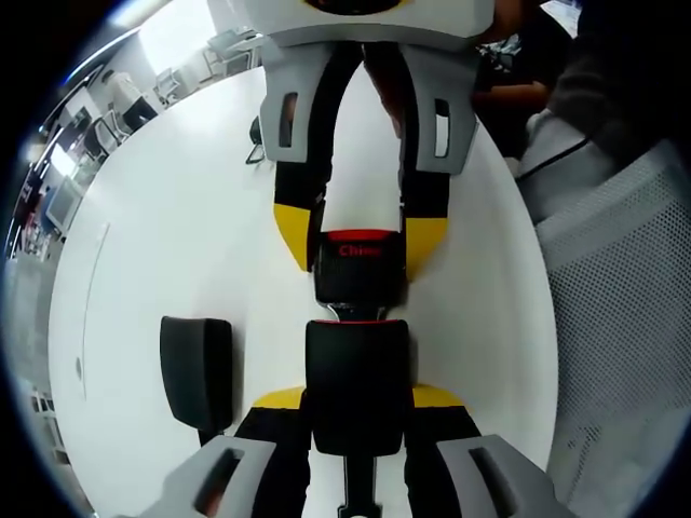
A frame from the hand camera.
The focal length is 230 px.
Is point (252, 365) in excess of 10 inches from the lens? No.
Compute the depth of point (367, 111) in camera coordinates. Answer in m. About 0.205 metres.
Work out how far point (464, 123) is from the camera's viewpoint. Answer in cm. About 7.6 centimetres.
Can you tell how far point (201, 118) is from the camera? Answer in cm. About 24.1 centimetres.
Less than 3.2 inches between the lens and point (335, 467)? No.
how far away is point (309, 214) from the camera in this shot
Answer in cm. About 11.2 centimetres.
